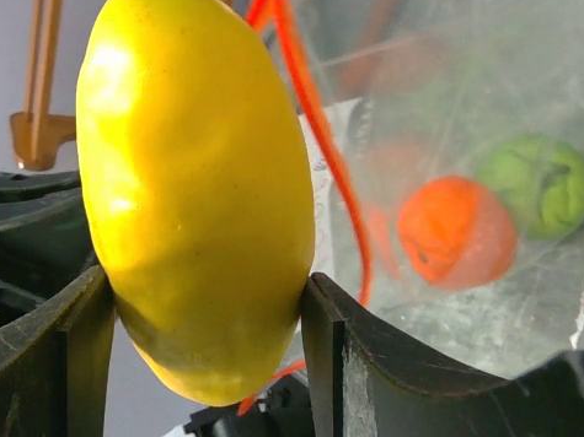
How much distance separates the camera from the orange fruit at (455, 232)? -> 0.33 m
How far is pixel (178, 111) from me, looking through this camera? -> 0.10 m
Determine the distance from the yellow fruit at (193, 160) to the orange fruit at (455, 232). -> 0.26 m
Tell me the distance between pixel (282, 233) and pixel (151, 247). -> 0.03 m
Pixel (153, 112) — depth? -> 0.10 m
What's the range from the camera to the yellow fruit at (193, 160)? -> 0.10 m
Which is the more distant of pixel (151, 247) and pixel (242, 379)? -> pixel (242, 379)
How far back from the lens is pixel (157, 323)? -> 0.12 m
